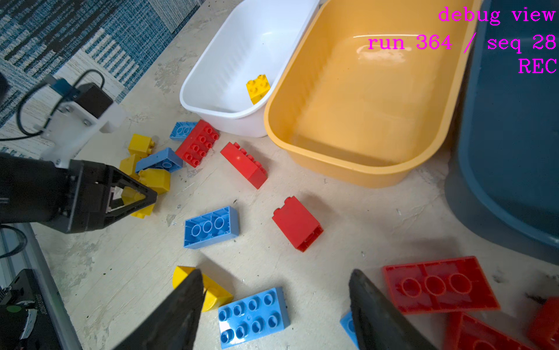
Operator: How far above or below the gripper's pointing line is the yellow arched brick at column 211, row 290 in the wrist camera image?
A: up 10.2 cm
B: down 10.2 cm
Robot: B
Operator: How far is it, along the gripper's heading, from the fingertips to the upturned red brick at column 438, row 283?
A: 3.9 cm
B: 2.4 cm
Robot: A
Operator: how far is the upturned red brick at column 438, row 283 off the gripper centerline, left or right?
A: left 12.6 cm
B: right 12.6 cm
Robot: B
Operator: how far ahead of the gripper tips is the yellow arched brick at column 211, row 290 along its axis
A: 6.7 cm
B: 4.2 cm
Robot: A
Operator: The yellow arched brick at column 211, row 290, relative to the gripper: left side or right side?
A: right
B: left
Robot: B
